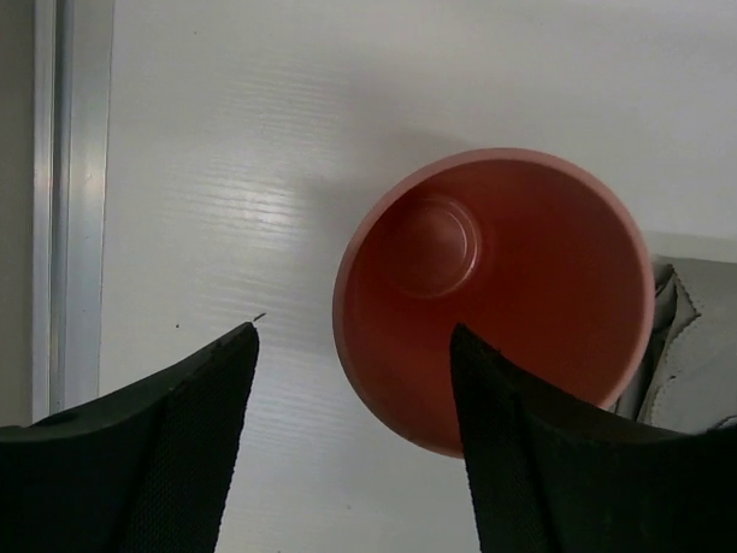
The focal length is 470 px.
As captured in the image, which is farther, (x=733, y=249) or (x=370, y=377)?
(x=733, y=249)

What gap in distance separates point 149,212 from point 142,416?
192mm

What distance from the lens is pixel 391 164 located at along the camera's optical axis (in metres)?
0.242

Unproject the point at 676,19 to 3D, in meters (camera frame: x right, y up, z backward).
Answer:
(0.152, 0.126, -0.231)

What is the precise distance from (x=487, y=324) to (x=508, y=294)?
0.63 inches

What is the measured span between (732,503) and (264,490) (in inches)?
11.01

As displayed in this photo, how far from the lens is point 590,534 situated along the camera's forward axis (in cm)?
6.0

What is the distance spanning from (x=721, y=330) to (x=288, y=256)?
224mm

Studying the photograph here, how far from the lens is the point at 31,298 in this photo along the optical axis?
25.9cm

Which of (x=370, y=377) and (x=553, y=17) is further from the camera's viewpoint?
(x=553, y=17)

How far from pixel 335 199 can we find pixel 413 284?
60mm

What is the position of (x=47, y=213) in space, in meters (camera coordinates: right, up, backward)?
(-0.172, 0.033, -0.251)

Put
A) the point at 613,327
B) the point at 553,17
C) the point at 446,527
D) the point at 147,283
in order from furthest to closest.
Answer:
the point at 446,527 → the point at 147,283 → the point at 553,17 → the point at 613,327

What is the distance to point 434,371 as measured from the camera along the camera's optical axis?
181 millimetres

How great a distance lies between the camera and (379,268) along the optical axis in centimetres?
24.0

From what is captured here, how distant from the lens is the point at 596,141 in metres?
0.242

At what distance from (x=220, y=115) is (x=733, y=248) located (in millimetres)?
281

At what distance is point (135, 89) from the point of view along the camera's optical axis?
0.762 ft

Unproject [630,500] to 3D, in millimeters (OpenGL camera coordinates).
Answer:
(29, -25, -52)

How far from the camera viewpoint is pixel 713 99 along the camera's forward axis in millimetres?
239

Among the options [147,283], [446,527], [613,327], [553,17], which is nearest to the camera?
[613,327]

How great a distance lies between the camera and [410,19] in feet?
0.750

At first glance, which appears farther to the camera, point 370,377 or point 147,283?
point 147,283
